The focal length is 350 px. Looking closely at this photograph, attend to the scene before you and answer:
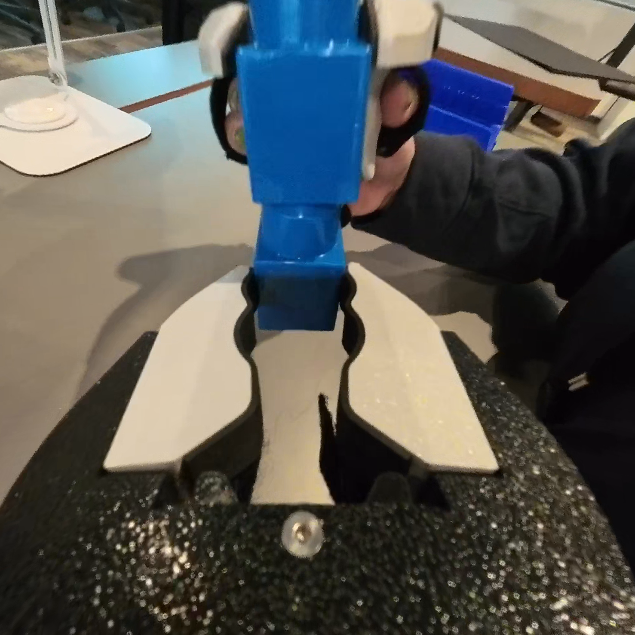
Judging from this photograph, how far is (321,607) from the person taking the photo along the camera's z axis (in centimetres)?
4.6

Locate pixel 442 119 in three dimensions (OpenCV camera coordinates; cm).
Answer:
(14.0, -22.7, 38.7)

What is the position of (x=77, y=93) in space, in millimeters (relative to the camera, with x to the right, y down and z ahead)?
(-334, -312, 440)

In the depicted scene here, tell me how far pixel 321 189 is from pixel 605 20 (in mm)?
4221

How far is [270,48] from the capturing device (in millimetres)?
72

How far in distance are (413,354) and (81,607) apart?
0.075 m

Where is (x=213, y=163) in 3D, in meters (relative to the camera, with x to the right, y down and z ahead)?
(-0.130, -0.193, 0.410)

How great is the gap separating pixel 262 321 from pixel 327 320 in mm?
25

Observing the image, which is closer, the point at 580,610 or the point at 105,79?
the point at 580,610

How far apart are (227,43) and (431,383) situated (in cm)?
9.9

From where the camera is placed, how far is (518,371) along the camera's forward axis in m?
0.311

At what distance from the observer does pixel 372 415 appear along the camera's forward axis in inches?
2.91

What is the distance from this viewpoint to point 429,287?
354 millimetres

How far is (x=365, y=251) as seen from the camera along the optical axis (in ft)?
1.203

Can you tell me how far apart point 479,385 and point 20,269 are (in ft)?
1.096

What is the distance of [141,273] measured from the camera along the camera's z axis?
28.6 cm

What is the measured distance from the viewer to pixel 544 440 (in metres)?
0.072

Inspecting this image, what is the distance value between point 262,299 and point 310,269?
0.91 inches

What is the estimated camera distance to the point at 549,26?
1.145 metres
